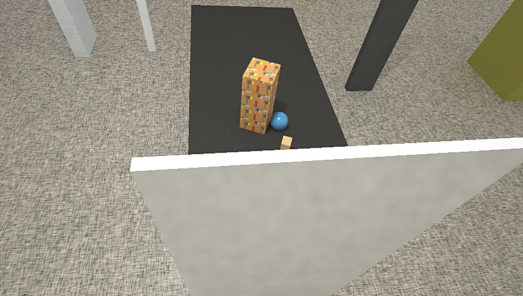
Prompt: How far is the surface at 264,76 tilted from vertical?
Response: Around 90°.

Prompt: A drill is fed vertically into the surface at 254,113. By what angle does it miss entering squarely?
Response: Around 90°.

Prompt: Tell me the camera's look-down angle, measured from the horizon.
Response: Around 52°.

